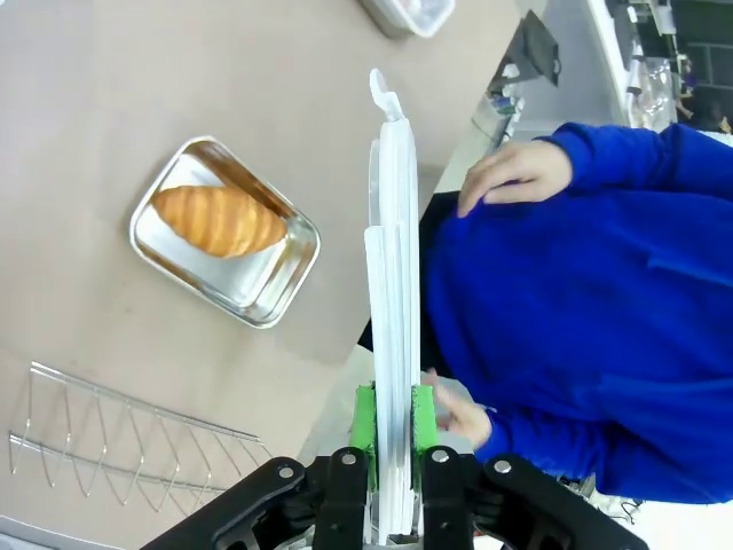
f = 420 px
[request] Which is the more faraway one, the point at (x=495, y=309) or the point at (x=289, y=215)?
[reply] The point at (x=495, y=309).
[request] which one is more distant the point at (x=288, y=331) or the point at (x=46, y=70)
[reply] The point at (x=288, y=331), by depth.
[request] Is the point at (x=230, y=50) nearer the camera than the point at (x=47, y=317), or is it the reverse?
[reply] It looks like the point at (x=47, y=317) is nearer.
